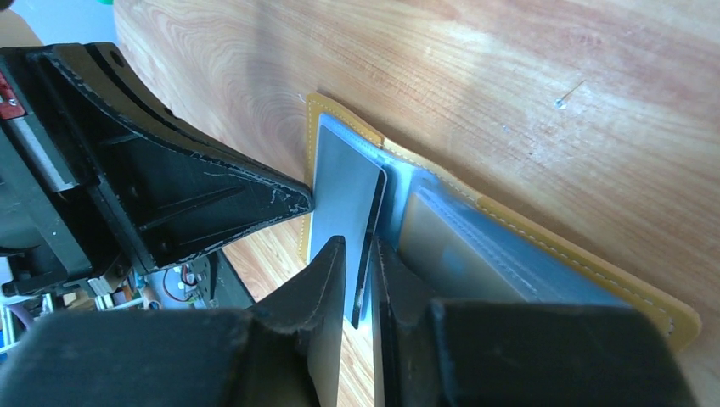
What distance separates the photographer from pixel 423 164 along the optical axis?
134 millimetres

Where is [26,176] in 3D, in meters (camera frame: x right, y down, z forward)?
(-0.119, -0.009, 0.130)

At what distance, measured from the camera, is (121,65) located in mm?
166

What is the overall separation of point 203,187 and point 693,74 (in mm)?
172

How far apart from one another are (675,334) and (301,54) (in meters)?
0.173

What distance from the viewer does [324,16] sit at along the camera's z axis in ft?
0.522

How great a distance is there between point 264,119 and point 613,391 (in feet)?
0.723

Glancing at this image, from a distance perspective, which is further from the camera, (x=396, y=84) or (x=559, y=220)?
(x=396, y=84)

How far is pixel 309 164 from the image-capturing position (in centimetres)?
19.2

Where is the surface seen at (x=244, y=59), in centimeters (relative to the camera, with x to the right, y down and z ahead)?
(-6.9, -8.8, 22.6)

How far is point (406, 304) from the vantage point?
0.258 feet

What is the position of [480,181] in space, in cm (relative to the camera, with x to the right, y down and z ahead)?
(4.1, -0.7, 11.9)

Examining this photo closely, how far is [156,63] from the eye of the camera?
37.6cm

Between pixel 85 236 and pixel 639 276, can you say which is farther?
pixel 85 236

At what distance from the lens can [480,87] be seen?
0.367 ft

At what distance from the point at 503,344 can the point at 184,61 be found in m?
0.347

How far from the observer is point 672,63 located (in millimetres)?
77

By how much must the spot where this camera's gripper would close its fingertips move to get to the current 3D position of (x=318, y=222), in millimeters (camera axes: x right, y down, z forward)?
(-14, -7, 43)

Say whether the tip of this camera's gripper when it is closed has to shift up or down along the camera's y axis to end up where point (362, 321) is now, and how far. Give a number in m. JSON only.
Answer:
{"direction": "down", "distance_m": 0.044}

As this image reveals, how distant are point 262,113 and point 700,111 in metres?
0.200

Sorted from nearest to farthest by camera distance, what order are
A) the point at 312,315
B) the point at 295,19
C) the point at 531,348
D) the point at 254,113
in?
the point at 531,348 → the point at 312,315 → the point at 295,19 → the point at 254,113

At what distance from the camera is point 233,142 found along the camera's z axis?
26.9 centimetres

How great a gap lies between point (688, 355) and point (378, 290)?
0.076 metres

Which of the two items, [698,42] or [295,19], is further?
[295,19]

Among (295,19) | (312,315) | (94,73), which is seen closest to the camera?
(312,315)

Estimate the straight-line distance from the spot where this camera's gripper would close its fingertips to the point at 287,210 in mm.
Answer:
49

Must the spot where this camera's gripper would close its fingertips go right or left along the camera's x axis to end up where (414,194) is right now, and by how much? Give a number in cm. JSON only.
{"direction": "right", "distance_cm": 2.8}
